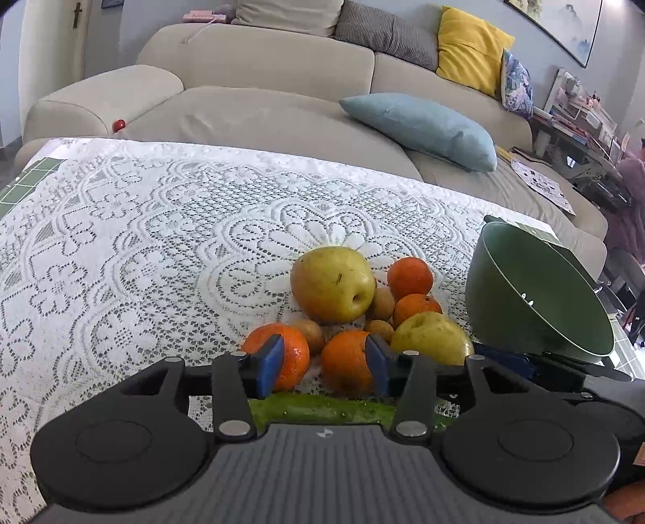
What's the depth to point (x=264, y=236) in cm? Roughly is fine.
Answer:
31
point (x=444, y=160) further than 40 cm from cam
Answer:
Yes.
Let me know the depth of point (x=133, y=86). (Unit: cm) Roughly is fine.
Answer:
63
Estimate the true distance between point (x=133, y=86) and point (x=537, y=107). (Unit: cm) Roughly is fine.
Answer:
194
Work out whether point (x=473, y=337) or point (x=537, y=107) is the more distant one.
Answer:
point (x=537, y=107)
What is the direct line distance between point (x=473, y=337) and point (x=336, y=295) in cm? Roughly is fine.
Answer:
16
What's the distance from my viewpoint to point (x=336, y=295) in cm? Roughly is fine.
Answer:
21
